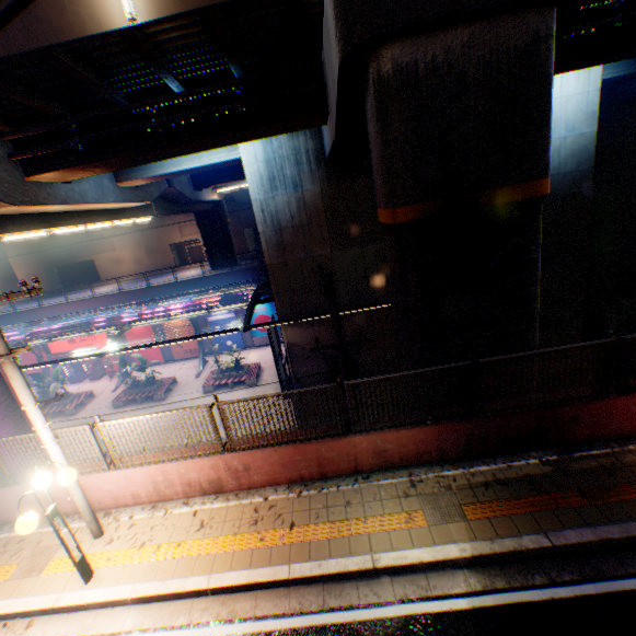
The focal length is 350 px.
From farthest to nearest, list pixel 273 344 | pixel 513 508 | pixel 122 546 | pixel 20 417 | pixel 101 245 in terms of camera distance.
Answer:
pixel 101 245 → pixel 273 344 → pixel 20 417 → pixel 122 546 → pixel 513 508

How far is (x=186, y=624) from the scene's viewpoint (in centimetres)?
535

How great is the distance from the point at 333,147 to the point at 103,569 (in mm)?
12234

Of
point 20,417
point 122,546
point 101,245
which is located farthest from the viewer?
point 101,245

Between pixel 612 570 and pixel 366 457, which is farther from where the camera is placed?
pixel 366 457

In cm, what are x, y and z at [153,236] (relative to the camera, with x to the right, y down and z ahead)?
(-2298, -1127, 4817)

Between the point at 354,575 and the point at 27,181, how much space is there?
14.2 metres

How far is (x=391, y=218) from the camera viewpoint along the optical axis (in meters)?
7.41

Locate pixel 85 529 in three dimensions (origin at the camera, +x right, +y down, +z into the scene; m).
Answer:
(-4.95, 4.49, 7.20)

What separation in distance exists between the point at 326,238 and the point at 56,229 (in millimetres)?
11358

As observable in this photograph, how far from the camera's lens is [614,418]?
706cm

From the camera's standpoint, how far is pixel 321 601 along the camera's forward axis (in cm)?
536

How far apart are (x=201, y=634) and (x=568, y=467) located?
696 centimetres

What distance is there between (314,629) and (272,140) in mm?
16184

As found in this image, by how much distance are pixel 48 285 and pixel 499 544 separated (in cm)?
6194

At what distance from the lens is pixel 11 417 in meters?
9.38

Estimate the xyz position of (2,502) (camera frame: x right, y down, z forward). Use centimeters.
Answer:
(-703, 412, 748)

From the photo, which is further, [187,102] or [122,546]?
[187,102]

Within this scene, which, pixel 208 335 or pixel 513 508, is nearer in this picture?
pixel 513 508

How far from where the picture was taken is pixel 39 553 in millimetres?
6812

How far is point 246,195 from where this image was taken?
46727 millimetres

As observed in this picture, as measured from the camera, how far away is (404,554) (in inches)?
223

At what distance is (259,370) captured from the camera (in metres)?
26.9
